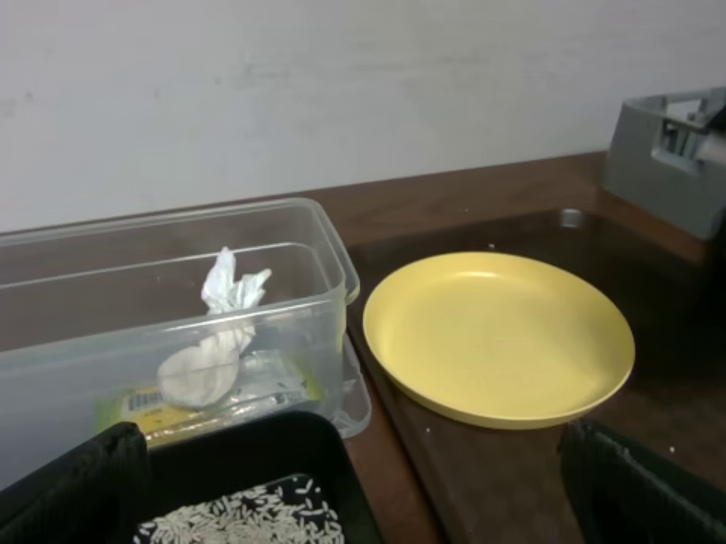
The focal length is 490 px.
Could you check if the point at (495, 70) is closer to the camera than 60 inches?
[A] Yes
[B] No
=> A
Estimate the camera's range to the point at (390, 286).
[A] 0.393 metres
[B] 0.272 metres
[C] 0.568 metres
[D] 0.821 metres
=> A
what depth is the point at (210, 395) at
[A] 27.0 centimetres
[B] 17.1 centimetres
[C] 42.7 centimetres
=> A
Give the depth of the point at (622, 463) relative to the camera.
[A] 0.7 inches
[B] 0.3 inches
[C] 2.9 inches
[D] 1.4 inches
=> C
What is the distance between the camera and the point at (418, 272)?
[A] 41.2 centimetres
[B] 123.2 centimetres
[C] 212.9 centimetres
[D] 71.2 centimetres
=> A
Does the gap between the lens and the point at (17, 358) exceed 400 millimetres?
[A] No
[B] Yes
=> A
